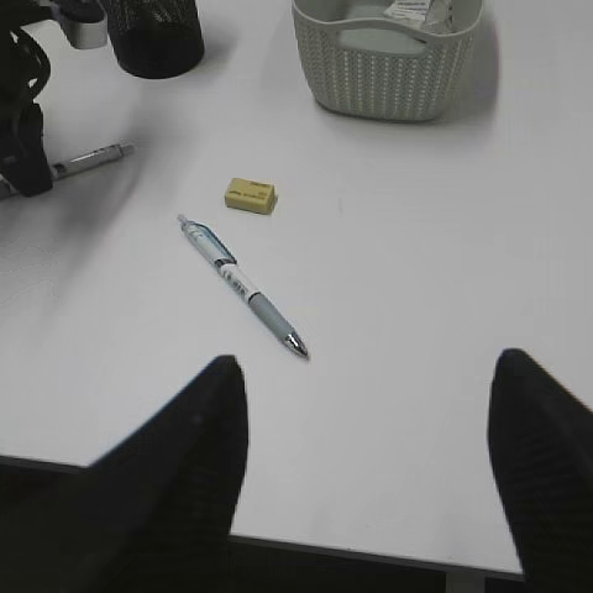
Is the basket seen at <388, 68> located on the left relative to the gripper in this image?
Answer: No.
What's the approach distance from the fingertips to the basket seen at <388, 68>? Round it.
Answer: Roughly 15 in ahead of the tips.
